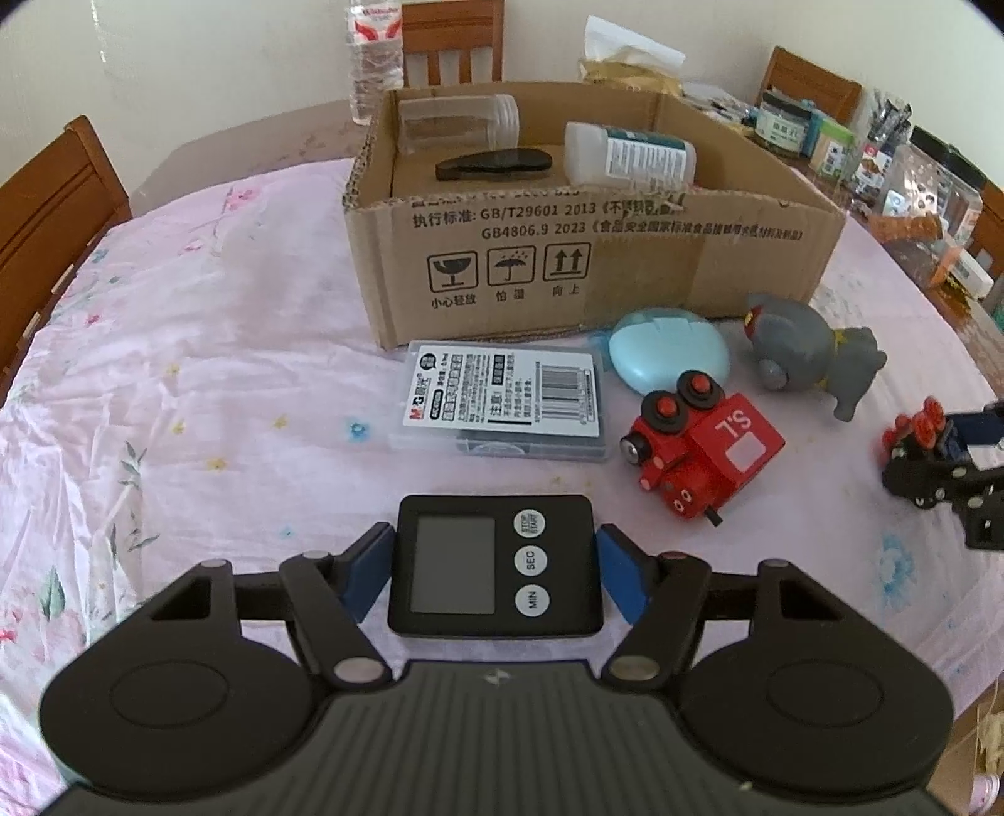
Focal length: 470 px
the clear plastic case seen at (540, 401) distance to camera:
18.5 centimetres.
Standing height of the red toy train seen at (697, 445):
2.9 centimetres.
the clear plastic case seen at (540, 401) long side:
8.3 centimetres.
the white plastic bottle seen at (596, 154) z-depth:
25.3 centimetres.
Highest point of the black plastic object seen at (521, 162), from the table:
2.5 centimetres.
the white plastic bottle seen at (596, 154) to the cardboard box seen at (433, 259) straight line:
15.6 centimetres.
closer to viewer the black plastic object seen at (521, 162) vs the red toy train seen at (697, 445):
The red toy train.
